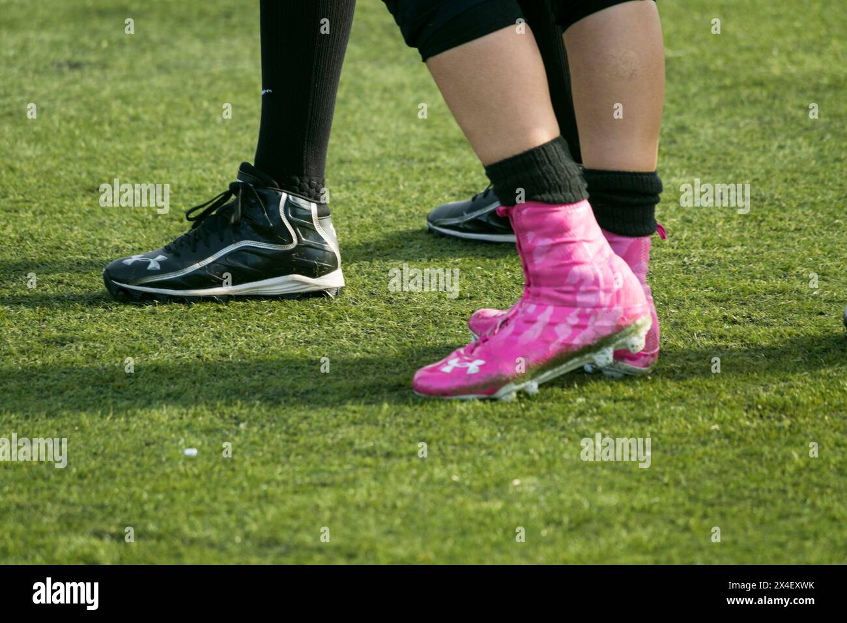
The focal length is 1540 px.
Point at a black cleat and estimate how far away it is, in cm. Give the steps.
Pixel: (239, 250)
Edge pixels: (103, 275), (333, 231)
Apparent size = √((333 - 103)² + (275 - 231)²) = 234 px
True size ≈ 30.6 cm
Depth = focal length × true size / apparent size = 1540 × 30.6 / 234 = 201.4 cm
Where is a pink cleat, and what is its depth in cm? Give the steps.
Pixel: (550, 311)
Edge pixels: (463, 397), (610, 248)
Apparent size = √((610 - 463)² + (397 - 248)²) = 209 px
True size ≈ 23.5 cm
Depth = focal length × true size / apparent size = 1540 × 23.5 / 209 = 173.2 cm
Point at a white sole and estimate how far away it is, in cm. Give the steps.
Pixel: (255, 285)
Edge pixels: (113, 282), (343, 282)
Apparent size = 343 - 113 = 230 px
True size ≈ 30.1 cm
Depth = focal length × true size / apparent size = 1540 × 30.1 / 230 = 201.5 cm
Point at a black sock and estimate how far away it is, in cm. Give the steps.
Pixel: (539, 176)
Edge pixels: (488, 178), (581, 174)
Apparent size = √((581 - 488)² + (178 - 174)²) = 93 px
True size ≈ 10.1 cm
Depth = focal length × true size / apparent size = 1540 × 10.1 / 93 = 167.2 cm
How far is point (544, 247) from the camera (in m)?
1.703
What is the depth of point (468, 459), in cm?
159.3
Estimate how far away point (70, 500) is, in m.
1.545
